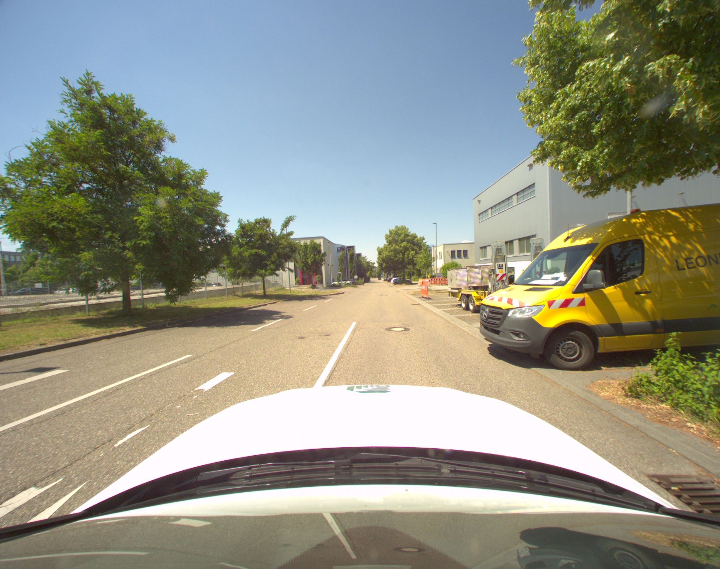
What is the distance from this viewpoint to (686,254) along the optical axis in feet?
14.4

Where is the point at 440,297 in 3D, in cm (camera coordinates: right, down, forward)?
(580, 113, 2057)

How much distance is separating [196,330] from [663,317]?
37.6ft

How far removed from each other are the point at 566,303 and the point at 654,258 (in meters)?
1.61

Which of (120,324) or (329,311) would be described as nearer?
(120,324)

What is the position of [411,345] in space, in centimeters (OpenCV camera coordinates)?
(113, 150, 657)

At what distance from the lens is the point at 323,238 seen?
52352 mm

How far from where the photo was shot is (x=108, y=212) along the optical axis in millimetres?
9769

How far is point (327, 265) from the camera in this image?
180ft

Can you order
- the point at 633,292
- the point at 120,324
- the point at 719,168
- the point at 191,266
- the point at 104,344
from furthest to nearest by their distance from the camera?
the point at 191,266 → the point at 120,324 → the point at 104,344 → the point at 633,292 → the point at 719,168

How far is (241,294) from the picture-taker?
2308 centimetres

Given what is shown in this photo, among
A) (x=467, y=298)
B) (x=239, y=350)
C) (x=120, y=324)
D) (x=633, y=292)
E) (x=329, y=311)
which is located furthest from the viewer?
(x=329, y=311)

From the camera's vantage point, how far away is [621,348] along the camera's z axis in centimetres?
444

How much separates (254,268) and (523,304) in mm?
21015

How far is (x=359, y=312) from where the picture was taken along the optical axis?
1377 cm

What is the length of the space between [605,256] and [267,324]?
9.75 meters

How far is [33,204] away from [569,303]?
14.9 metres

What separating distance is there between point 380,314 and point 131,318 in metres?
10.1

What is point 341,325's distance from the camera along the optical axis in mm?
9518

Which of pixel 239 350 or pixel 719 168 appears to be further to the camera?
pixel 239 350

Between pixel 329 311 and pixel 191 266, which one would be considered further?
pixel 329 311

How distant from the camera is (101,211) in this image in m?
9.82

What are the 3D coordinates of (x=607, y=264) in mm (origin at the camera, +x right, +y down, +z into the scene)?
(4005, -297, 4455)
